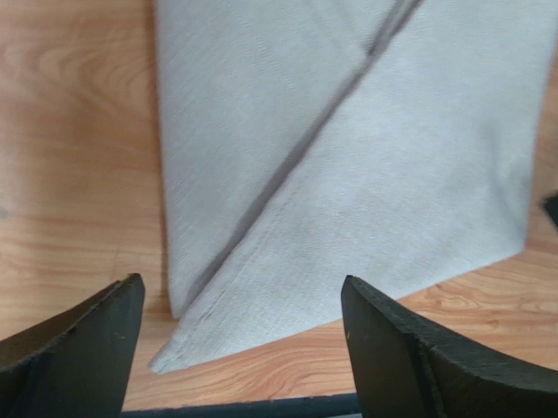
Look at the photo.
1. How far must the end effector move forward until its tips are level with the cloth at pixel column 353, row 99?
10.0 cm
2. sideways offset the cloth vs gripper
5.3 cm right
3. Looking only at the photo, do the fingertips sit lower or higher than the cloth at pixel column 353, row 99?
lower
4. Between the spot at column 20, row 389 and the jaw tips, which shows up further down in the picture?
the spot at column 20, row 389
